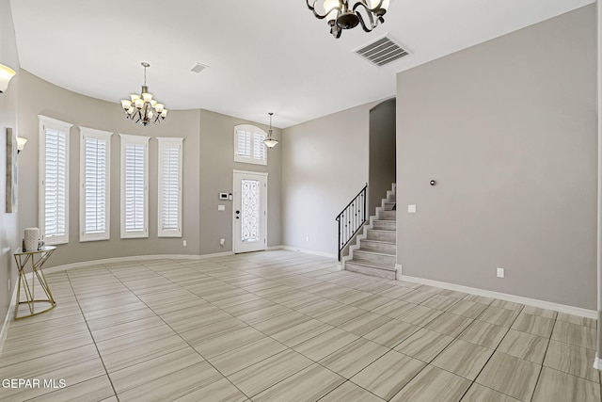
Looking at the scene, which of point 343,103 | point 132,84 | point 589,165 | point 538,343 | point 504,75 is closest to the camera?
point 538,343

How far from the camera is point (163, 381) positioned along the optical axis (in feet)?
7.16

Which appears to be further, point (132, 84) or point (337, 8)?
point (132, 84)

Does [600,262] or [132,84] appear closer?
[600,262]

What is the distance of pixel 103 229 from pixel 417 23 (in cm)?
718

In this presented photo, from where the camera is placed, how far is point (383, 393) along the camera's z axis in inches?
81.4

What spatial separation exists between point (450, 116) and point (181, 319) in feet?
16.1

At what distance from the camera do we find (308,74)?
5.21m

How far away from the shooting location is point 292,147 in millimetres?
8555

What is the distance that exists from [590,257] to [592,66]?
7.58 feet

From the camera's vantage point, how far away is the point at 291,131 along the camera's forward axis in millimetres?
8617

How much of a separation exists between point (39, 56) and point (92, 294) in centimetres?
384

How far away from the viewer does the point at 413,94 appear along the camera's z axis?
5.05 metres

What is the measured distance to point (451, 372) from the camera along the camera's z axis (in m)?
2.33

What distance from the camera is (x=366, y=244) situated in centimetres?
621

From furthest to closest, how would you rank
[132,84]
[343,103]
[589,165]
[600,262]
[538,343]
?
[343,103] → [132,84] → [589,165] → [538,343] → [600,262]

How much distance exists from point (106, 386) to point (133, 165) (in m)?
5.75

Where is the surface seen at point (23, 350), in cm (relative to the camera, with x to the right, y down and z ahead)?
(-260, 140, 264)

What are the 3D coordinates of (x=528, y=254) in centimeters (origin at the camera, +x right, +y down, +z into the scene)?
(308, 73, 383)

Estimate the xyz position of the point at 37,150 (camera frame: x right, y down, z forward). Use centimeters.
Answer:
(-483, -93, 517)

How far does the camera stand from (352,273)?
18.7 ft

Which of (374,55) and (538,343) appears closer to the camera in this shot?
(538,343)

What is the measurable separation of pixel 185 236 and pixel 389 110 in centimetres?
614
